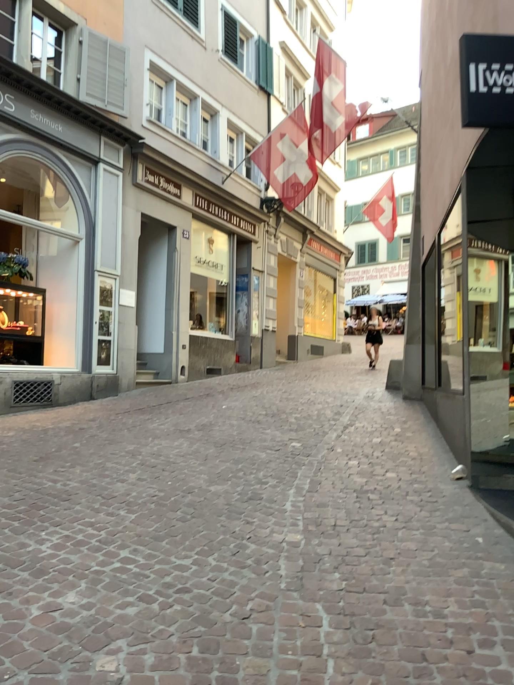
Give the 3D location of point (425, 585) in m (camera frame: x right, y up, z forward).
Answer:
(0.82, -1.21, 2.76)

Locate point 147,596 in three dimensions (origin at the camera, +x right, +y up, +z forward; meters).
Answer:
(-0.48, -1.17, 2.54)

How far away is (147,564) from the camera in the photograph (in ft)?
9.36

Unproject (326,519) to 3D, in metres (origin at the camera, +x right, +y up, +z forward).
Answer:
(0.45, -1.18, 3.66)

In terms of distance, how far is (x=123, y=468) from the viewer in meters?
4.61

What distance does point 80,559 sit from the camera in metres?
2.86

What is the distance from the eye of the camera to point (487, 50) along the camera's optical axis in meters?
2.78

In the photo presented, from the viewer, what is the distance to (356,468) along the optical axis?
15.9 ft

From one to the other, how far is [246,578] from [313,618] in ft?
1.48

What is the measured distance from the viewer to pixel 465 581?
2812 millimetres

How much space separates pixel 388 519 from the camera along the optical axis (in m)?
3.63

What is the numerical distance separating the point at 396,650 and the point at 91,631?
1.21 meters

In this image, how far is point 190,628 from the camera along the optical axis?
2330mm

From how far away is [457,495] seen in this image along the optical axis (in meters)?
4.11
